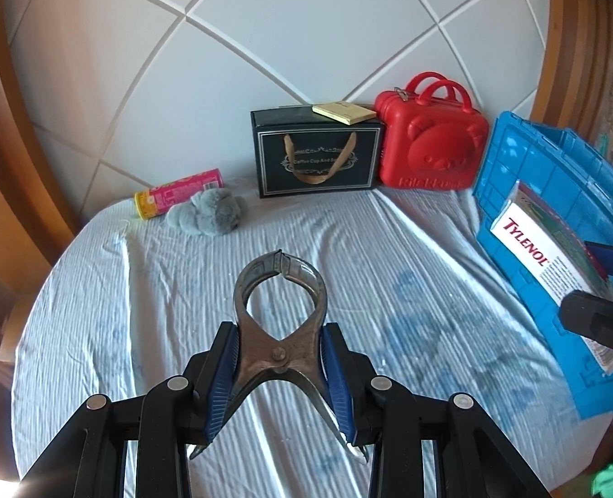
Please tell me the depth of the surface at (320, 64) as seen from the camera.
~54.6 cm.
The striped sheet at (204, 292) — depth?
~46.2 cm.
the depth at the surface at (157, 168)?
~63.9 cm.
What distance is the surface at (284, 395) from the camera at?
~35.1 cm.
